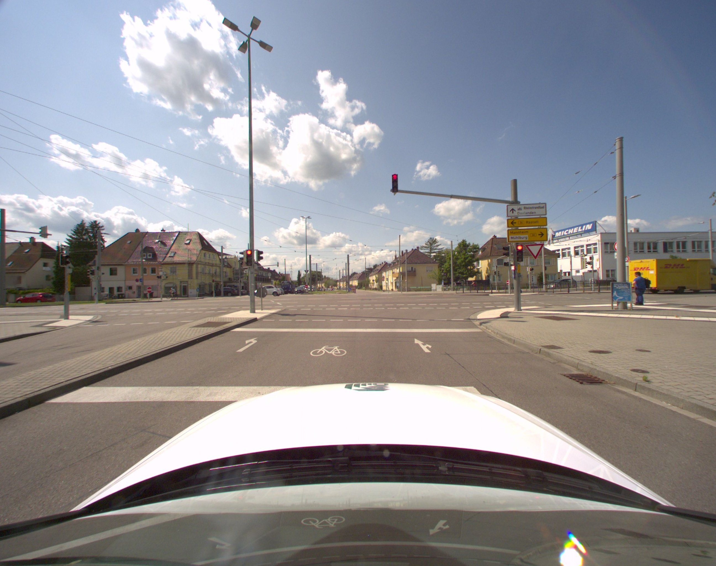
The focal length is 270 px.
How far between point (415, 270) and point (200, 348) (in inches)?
2296

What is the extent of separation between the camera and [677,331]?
681 centimetres

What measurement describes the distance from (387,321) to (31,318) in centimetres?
1804

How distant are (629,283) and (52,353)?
2024 cm

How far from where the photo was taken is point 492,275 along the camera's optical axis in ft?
158

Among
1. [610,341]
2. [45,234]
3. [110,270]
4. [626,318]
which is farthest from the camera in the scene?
[110,270]

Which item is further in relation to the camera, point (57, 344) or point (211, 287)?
point (211, 287)

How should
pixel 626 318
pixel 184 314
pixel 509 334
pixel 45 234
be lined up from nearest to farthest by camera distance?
pixel 509 334
pixel 626 318
pixel 184 314
pixel 45 234

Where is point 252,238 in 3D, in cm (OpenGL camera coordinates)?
(-559, 215, -1359)

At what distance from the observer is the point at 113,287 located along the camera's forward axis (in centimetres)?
4777

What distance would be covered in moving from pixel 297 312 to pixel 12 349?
29.0ft

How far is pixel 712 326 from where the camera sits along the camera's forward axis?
7.25 m

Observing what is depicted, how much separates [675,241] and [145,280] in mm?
99587

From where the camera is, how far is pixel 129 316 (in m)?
14.4

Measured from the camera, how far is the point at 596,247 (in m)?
52.2

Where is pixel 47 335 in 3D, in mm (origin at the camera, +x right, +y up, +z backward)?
(-10647, -1808, -9049)

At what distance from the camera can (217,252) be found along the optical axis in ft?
184

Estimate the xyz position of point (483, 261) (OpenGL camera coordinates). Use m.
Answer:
(22.85, 3.81, -50.87)

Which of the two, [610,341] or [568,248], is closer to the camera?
[610,341]

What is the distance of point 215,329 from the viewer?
8103 millimetres

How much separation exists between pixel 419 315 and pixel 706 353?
820 cm

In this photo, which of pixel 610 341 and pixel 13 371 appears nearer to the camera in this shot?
pixel 13 371

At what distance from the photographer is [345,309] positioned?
14586 millimetres
